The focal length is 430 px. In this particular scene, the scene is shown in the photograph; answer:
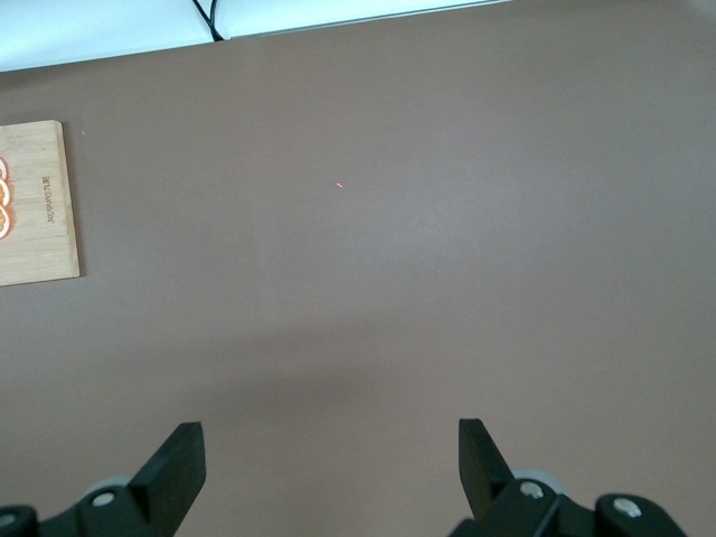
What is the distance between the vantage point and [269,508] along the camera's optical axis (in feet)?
2.15

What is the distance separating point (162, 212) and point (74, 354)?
0.26 m

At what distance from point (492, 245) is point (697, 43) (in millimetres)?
415

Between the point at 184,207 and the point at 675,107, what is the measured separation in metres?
0.74

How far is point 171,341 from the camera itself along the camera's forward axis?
2.164 ft

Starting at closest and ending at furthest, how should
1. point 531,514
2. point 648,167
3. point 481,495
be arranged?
point 531,514, point 481,495, point 648,167

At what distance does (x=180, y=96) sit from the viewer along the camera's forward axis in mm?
654

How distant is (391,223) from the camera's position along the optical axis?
0.65 metres

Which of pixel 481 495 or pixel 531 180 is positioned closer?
pixel 481 495

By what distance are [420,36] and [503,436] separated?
0.61m

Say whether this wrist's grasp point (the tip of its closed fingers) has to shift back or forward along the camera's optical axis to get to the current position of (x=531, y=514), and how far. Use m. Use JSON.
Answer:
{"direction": "back", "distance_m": 0.068}

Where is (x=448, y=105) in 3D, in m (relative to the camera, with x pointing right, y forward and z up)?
(0.129, 0.639, 0.244)

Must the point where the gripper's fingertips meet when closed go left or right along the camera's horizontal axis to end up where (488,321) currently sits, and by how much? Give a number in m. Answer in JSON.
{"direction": "right", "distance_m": 0.200}

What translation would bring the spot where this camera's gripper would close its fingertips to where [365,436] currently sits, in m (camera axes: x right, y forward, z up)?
(0.017, 0.486, -0.191)

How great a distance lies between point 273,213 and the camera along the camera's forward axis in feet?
2.14

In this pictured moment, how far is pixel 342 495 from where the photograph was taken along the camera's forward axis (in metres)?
0.65

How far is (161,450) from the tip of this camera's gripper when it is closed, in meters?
0.06

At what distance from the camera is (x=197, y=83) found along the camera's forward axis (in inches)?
25.70

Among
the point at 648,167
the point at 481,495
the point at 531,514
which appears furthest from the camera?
the point at 648,167

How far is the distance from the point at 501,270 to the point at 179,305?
0.49 meters

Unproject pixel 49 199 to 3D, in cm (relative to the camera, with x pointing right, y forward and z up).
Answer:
(-47.0, 64.8, 10.7)

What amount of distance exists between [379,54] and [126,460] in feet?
2.40

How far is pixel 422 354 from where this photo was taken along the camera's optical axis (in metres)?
0.65

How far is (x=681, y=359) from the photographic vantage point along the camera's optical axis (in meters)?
0.63

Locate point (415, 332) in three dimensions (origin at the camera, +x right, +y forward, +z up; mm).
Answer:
(81, 645, -93)

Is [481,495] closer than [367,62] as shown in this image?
Yes
